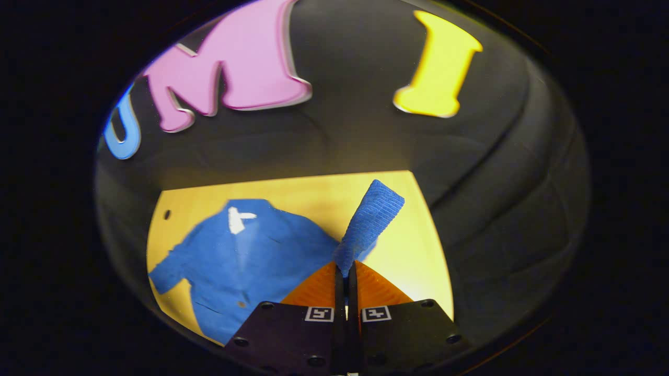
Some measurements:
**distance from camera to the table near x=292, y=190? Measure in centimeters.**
51 centimeters

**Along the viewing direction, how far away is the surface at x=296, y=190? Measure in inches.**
20 inches

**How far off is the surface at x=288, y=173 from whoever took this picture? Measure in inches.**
20 inches

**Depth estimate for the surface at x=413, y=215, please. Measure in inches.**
18 inches

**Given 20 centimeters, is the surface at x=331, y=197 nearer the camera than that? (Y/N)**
N

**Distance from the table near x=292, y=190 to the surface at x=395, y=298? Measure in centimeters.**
47 centimeters

